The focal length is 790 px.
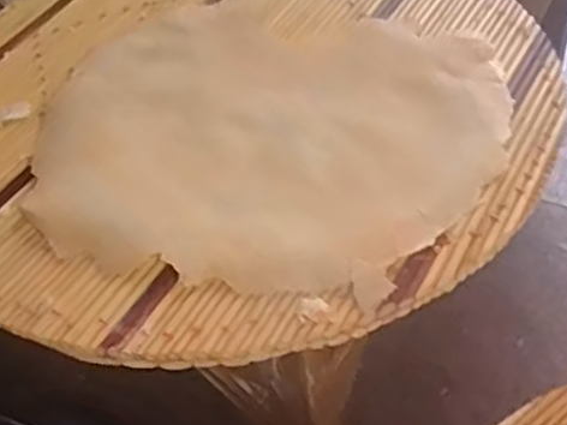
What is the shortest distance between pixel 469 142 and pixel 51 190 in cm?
30.5

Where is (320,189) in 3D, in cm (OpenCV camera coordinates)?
(2.5, -1.6, 53.6)

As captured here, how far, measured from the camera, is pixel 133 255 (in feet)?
1.704

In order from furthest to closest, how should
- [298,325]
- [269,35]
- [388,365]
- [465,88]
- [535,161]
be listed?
[388,365], [269,35], [465,88], [535,161], [298,325]

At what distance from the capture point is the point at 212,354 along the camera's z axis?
0.455m

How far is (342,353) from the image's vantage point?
2.206ft

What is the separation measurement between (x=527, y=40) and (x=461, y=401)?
0.503 m

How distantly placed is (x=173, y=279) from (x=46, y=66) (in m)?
0.363

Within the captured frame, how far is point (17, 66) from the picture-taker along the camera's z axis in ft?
2.547

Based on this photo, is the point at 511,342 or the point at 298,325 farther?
the point at 511,342

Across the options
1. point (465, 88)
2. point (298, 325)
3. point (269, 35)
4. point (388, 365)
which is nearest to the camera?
point (298, 325)

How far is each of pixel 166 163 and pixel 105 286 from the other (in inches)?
5.19

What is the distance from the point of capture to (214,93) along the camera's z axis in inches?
25.93

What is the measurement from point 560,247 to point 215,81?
0.710 m

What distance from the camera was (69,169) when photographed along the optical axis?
1.983 feet

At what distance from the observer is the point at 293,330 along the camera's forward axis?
1.500 ft

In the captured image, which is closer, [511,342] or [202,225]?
[202,225]

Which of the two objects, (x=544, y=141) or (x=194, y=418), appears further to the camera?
(x=194, y=418)

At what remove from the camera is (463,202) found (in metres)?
0.512

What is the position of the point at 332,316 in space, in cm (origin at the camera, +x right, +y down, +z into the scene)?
(2.8, 6.1, 45.9)

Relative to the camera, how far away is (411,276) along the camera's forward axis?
472 mm

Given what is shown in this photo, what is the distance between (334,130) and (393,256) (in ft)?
0.486

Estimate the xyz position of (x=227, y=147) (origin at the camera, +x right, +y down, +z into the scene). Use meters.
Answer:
(-0.042, -0.050, 0.599)
